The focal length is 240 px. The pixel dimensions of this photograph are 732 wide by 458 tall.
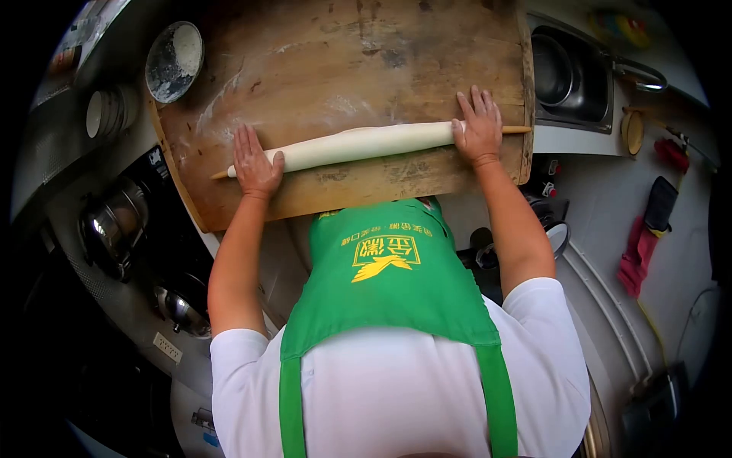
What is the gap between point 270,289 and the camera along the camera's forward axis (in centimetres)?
103.6

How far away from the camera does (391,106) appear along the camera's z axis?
0.438 metres

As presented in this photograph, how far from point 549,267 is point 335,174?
46.5cm

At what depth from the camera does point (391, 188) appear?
1.789 feet

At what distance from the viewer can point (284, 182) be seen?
20.68 inches

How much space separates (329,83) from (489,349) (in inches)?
19.72

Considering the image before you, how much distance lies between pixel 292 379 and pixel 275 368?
1.12 inches

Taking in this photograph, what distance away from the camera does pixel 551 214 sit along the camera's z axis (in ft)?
3.477

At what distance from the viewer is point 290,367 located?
0.200 m

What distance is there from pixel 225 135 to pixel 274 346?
0.476 meters

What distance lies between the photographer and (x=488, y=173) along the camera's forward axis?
41.4 cm

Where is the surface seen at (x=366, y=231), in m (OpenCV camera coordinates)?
(-0.005, 0.008, 0.392)

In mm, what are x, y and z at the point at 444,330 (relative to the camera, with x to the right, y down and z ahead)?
(69, 96, 195)

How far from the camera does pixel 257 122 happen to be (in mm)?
440

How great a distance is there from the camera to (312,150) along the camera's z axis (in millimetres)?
448

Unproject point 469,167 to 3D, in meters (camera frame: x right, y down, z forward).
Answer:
(0.235, -0.139, 0.510)

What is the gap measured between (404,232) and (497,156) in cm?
27.6
